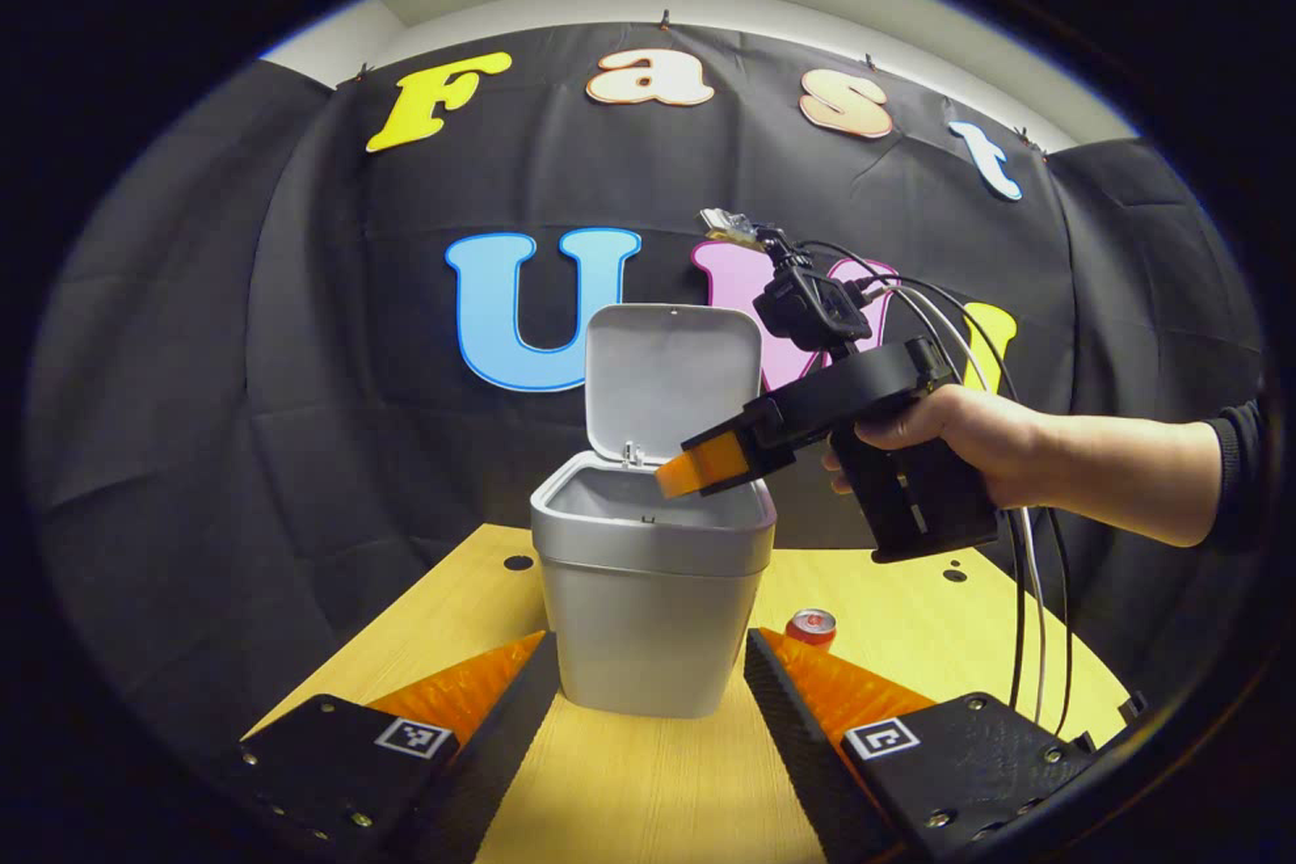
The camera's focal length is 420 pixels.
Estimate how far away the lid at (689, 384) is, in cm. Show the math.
Actual size: about 19.8 cm
Edges: (585, 384), (758, 384)
Apparent size = 758 - 585 = 173 px
Depth = focal length * actual size / apparent size = 420 * 19.8 / 173 = 48.1 cm
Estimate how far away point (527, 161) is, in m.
0.543
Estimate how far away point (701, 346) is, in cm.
45.0
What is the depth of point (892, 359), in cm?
16.9
